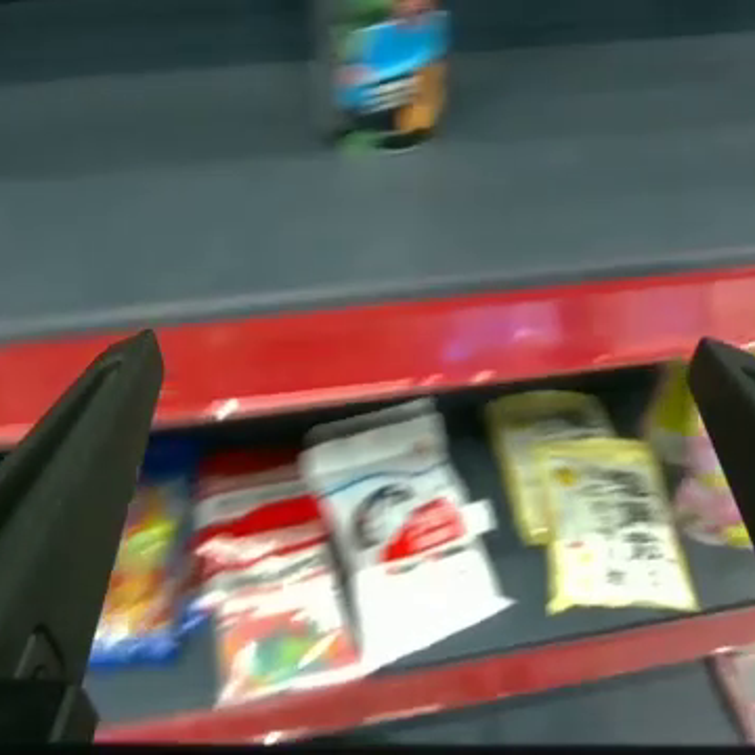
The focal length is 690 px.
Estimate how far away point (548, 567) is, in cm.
66.3
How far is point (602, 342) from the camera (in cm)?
31.6
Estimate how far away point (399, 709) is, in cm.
61.8
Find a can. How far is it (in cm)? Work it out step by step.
Location: (382, 63)
Endpoints: (319, 75), (445, 75)
Size in pixels = 445 - 319 = 126 px
Physical size ~ 7.0 cm
Distance = focal length * physical size / size in pixels = 690 * 7.0 / 126 = 38.3 cm
